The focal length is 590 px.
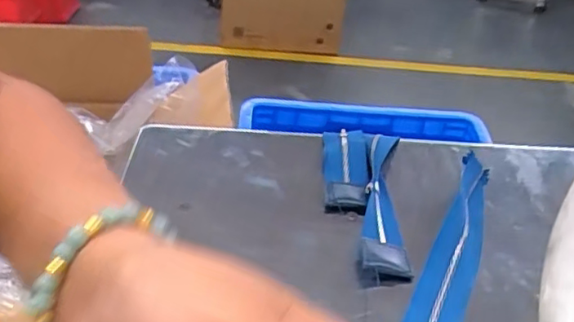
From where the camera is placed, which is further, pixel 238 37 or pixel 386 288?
pixel 238 37

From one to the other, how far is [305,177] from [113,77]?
20.03 inches

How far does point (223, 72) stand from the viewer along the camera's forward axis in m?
0.794

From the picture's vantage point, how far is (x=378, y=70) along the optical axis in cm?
255.9

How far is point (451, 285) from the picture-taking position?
38.0 cm

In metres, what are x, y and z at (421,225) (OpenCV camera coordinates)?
(0.094, 0.045, 0.418)

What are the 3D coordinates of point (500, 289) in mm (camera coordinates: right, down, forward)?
(137, 83, 383)

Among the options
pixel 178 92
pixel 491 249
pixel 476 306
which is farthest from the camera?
pixel 178 92

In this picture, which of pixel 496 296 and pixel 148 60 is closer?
pixel 496 296

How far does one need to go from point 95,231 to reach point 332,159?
0.278 meters

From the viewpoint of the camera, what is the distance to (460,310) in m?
0.364

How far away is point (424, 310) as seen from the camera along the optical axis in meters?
0.364

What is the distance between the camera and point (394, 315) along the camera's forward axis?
362mm

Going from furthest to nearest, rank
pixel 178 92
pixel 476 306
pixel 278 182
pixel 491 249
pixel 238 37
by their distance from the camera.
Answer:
pixel 238 37 → pixel 178 92 → pixel 278 182 → pixel 491 249 → pixel 476 306

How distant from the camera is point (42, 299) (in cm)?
20.9

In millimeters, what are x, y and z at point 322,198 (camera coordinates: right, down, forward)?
(26, 28, 436)

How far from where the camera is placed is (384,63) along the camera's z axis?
2.570 meters

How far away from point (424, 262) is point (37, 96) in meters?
0.262

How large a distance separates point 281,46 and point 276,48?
1.83 inches

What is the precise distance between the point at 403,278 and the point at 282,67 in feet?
7.033

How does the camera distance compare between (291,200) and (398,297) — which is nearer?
(398,297)

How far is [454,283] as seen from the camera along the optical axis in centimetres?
38.1

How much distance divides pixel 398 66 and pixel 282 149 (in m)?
2.157
